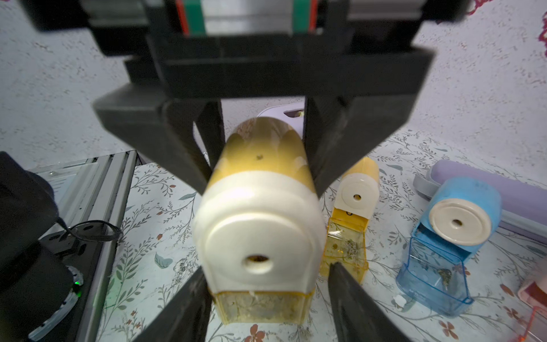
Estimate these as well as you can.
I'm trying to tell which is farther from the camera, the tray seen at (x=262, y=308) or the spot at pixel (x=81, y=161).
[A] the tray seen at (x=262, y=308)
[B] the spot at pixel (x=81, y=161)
B
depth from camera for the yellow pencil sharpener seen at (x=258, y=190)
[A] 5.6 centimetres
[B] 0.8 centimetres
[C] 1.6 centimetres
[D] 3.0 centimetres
A
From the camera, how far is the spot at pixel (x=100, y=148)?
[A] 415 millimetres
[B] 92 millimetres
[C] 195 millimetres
A
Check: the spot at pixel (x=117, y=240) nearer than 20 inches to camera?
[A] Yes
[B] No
A
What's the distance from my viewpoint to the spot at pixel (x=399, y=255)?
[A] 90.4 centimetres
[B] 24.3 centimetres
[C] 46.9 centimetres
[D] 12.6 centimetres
B
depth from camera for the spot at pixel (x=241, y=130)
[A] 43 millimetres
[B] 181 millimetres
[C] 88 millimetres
C
